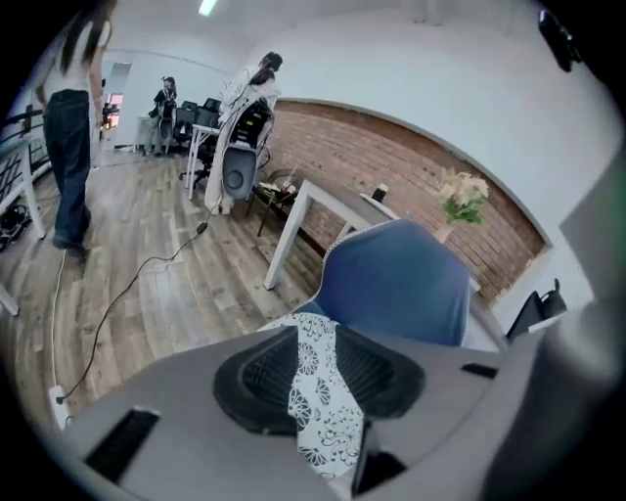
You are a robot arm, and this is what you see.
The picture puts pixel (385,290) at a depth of 0.375m.
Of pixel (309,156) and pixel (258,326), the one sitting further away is pixel (309,156).
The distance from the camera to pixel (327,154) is 1.322m.
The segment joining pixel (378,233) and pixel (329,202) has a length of 0.244m.
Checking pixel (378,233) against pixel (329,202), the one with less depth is pixel (378,233).
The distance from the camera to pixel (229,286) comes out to 0.832m.
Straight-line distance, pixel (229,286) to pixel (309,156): 1.469m.
